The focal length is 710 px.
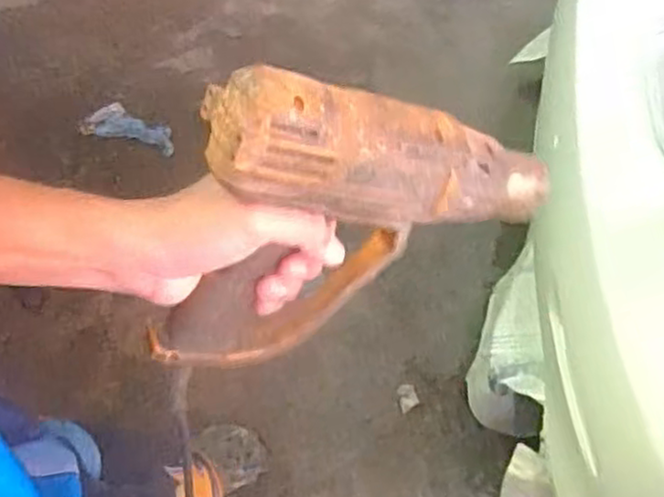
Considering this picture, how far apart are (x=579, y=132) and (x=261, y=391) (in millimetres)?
763

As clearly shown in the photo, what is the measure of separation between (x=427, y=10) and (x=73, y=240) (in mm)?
1730

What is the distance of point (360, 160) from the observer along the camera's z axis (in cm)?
38.5

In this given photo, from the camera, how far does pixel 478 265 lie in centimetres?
144.2

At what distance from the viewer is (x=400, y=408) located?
1391 mm

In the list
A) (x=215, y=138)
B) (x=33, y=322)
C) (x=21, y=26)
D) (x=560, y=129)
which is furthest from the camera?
(x=21, y=26)

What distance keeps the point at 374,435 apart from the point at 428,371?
0.533 ft

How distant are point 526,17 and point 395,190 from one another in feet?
5.391

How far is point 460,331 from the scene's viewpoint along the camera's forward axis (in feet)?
4.706

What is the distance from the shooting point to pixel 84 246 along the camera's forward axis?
1.285ft

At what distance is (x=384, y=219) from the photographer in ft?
1.403

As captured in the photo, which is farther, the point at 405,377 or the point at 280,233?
the point at 405,377

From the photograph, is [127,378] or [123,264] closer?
[123,264]

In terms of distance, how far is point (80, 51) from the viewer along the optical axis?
6.231 ft

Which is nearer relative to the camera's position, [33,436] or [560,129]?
[33,436]

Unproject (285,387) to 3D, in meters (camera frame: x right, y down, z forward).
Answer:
(-0.091, 0.264, 1.398)

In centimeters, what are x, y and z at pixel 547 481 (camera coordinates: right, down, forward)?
(30.6, 32.8, 105.2)

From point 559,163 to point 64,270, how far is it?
77.8cm

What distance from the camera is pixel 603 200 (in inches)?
35.85

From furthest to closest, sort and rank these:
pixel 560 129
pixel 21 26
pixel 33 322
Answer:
1. pixel 21 26
2. pixel 33 322
3. pixel 560 129

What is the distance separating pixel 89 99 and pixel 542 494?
4.879 feet

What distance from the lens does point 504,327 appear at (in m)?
1.257

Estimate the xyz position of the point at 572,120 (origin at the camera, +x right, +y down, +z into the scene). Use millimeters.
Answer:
(350, -190, 1023)
